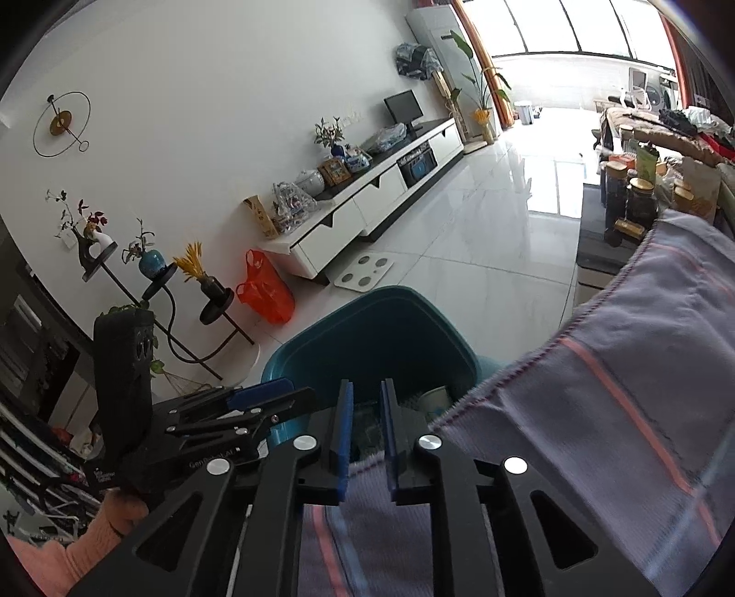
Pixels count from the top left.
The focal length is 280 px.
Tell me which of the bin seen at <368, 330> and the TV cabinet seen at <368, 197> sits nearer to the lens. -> bin
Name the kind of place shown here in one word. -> Home
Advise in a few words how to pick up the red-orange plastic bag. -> Grip it by its top handles and lift gently
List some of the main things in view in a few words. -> Teal bin, red-orange bag, long white cabinet, plants, jars, striped cloth
